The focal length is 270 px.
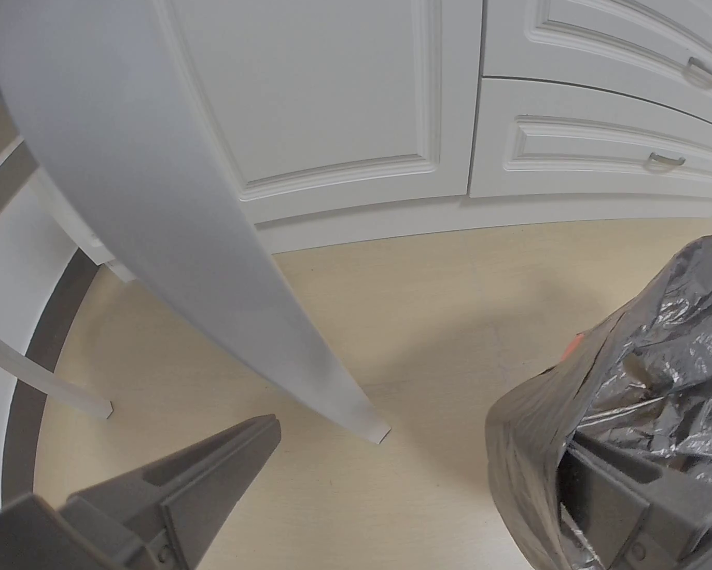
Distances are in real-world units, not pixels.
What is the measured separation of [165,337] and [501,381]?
0.562 meters

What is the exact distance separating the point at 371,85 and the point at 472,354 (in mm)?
355

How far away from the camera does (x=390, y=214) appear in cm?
43.1

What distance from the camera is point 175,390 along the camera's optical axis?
1.251 ft

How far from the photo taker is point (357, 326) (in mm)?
387

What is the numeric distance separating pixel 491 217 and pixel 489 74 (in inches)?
9.55

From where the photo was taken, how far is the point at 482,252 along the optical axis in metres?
0.421

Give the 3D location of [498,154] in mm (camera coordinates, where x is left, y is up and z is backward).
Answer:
(-196, 188, -325)

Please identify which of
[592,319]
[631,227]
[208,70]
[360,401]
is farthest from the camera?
[631,227]

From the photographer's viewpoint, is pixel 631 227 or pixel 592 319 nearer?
pixel 592 319

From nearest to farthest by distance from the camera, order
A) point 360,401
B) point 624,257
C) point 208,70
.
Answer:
point 360,401, point 208,70, point 624,257

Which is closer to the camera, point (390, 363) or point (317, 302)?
point (390, 363)

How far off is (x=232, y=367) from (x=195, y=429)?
10.8 centimetres

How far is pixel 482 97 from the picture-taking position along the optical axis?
264 mm

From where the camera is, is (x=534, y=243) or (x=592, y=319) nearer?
(x=592, y=319)

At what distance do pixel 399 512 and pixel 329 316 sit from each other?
0.902 feet

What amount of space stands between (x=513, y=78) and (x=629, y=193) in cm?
36.8

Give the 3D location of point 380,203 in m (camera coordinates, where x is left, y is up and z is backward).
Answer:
(-0.037, 0.129, -0.413)

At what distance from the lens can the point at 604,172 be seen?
0.312 m

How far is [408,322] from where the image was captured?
1.224 feet

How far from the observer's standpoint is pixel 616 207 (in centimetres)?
37.4

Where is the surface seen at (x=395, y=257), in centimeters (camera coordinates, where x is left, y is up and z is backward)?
(-6.7, 4.6, -45.0)

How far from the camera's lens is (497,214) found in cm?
42.0
